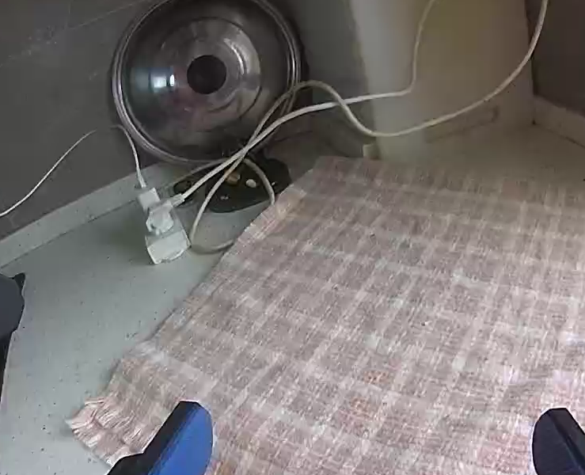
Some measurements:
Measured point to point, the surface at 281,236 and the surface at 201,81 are 30.7 cm apart.
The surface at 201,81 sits 72.3 cm from the camera.
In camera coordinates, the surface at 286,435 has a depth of 35.0 cm.
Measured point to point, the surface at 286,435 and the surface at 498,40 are 59.2 cm apart.
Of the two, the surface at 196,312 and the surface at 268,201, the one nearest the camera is the surface at 196,312.
